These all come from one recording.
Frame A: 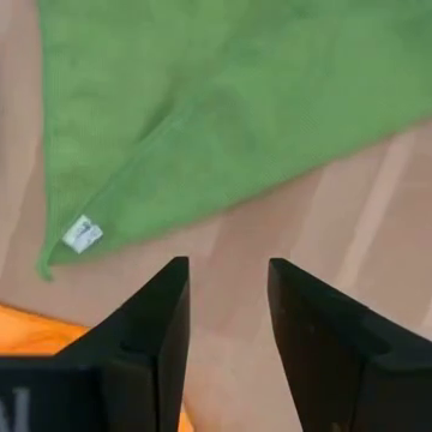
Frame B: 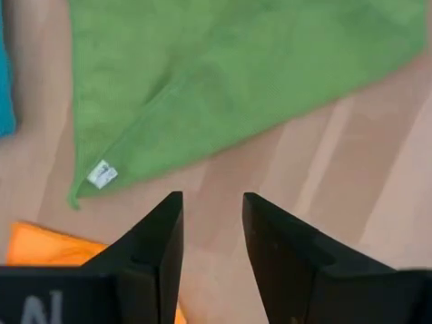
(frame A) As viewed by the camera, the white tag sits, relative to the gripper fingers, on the left.
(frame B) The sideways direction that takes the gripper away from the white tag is right.
